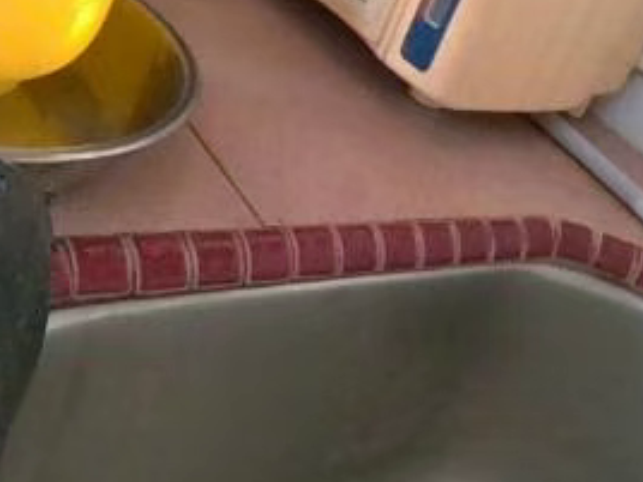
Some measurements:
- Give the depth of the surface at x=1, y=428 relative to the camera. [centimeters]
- 8.9 centimeters
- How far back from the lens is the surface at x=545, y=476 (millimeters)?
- 430 millimeters
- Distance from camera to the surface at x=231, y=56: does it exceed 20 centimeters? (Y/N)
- Y
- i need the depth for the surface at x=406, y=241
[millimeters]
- 357 millimeters
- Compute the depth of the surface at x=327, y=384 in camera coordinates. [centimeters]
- 37.0 centimeters
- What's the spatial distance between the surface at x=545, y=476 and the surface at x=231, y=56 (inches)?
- 9.0 inches
